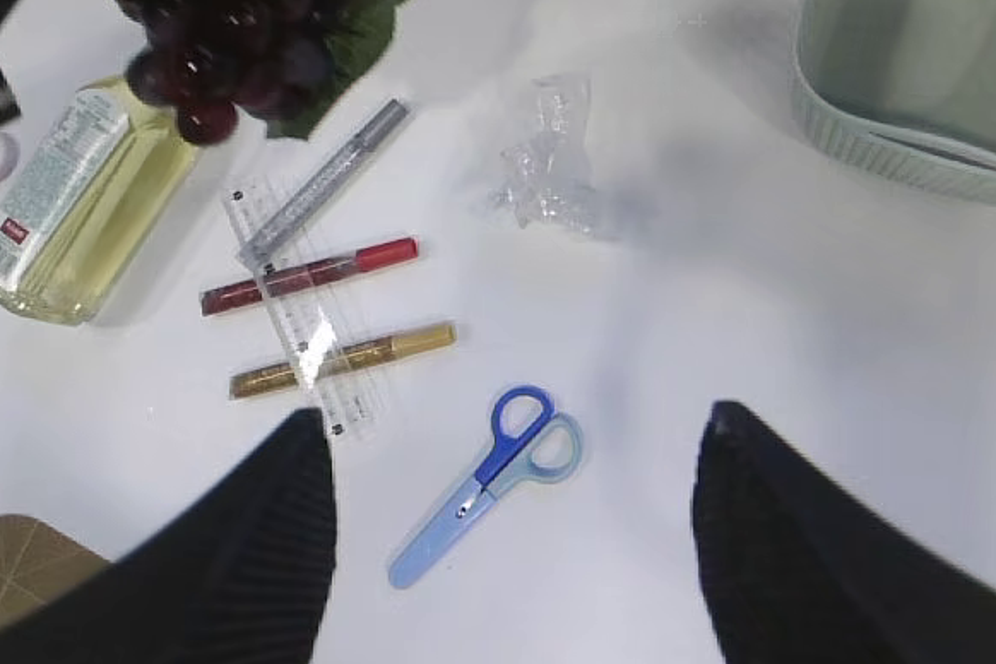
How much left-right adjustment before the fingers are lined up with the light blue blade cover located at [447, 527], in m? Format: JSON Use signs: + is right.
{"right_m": -0.028}
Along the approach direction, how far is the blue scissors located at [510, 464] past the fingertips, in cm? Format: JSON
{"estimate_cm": 25.1}
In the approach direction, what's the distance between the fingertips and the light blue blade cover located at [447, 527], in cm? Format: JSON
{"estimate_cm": 23.9}
